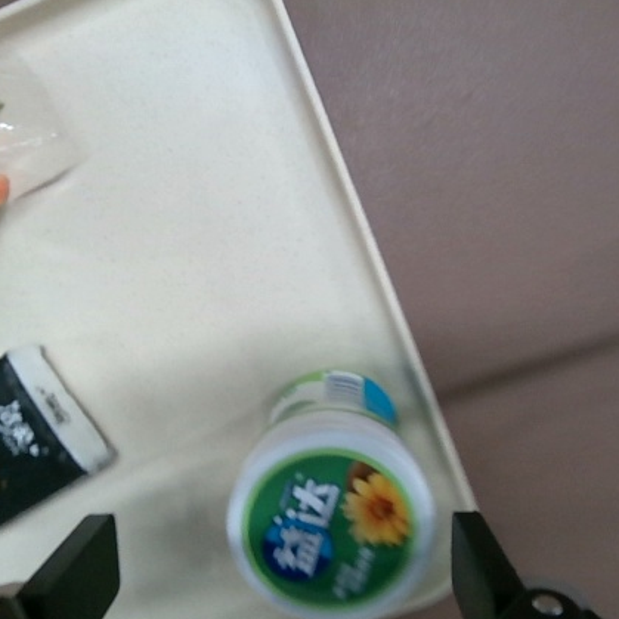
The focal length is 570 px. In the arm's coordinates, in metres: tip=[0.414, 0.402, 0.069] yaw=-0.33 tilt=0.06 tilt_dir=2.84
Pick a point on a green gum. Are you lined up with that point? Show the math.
Green gum: at (333, 519)
Going straight down, the gripper lands at: (290, 515)
Offset right in the image ≈ 0.012 m
Offset up in the image ≈ 0.000 m
Image right, in the arm's axes = (cos(yaw), sin(yaw)) = (cos(-0.33), sin(-0.33)) = (0.946, -0.324)
Image up, in the arm's axes = (-sin(yaw), cos(yaw)) = (0.324, 0.946)
Move = offset right × image right + offset up × image up = 0.012 × (0.946, -0.324) + 0.000 × (0.324, 0.946) = (0.011, -0.004) m
Goal = tip + move = (0.414, 0.402) + (0.011, -0.004) = (0.425, 0.398) m
Length of the move = √(0.011² + (-0.004)²) = 0.012 m
Lined up (within 0.02 m)? 0.012 < 0.02, so yes
